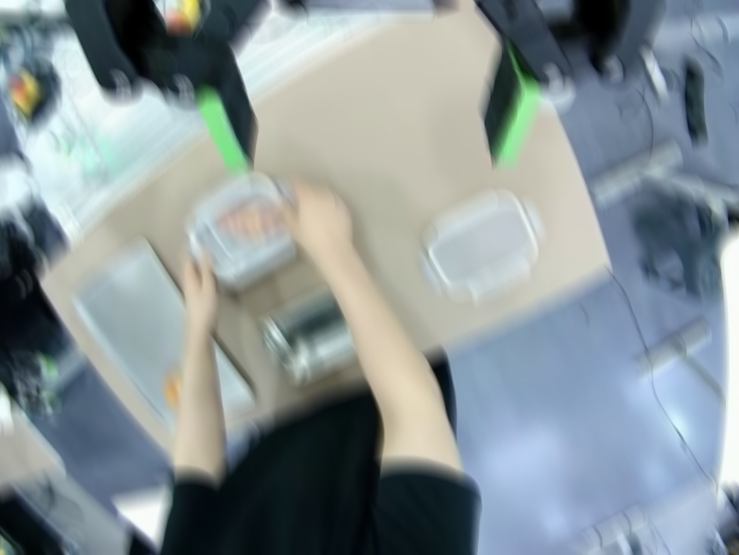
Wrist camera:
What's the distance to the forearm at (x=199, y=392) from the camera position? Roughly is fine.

68 centimeters

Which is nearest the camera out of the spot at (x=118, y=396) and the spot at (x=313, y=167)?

The spot at (x=313, y=167)

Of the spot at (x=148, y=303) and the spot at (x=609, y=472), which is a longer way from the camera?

The spot at (x=609, y=472)

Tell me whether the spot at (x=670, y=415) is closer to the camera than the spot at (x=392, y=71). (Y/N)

N

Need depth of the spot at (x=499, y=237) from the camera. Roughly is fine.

73 centimeters

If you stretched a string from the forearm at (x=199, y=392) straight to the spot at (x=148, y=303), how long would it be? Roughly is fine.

28 centimeters

